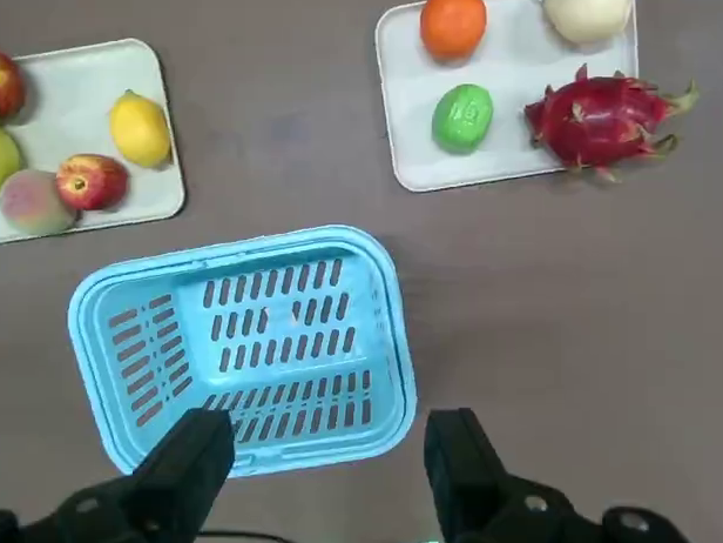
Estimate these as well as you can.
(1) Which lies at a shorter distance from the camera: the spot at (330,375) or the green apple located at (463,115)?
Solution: the green apple located at (463,115)
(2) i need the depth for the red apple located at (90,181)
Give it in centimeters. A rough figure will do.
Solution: 54 cm
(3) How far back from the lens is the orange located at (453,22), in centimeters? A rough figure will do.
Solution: 48 cm
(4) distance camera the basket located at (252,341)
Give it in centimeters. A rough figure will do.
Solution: 62 cm
